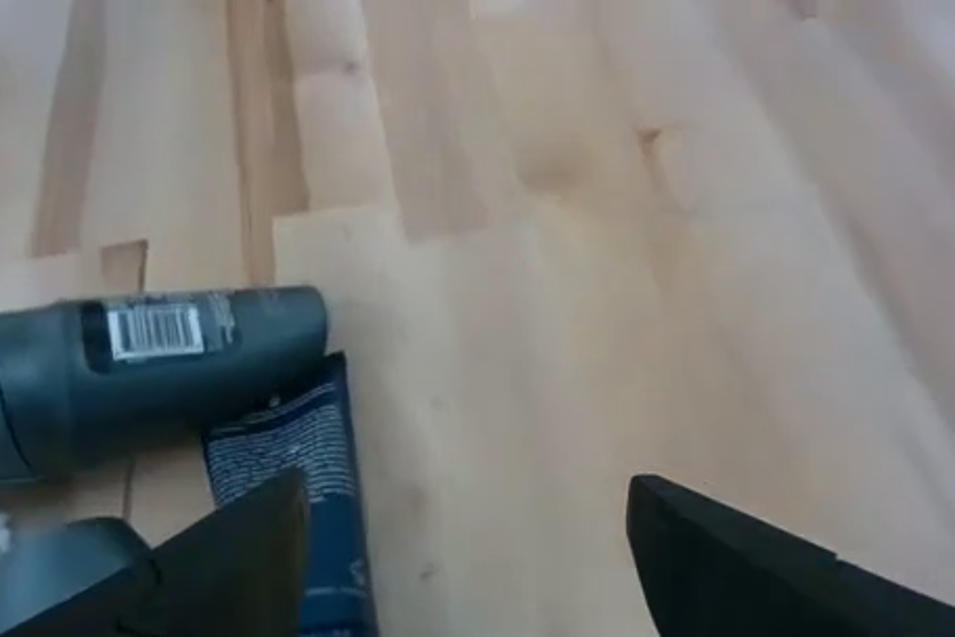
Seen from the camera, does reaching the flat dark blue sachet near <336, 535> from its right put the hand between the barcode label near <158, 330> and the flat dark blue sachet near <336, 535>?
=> no
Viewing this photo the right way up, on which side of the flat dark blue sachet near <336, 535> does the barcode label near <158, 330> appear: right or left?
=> left
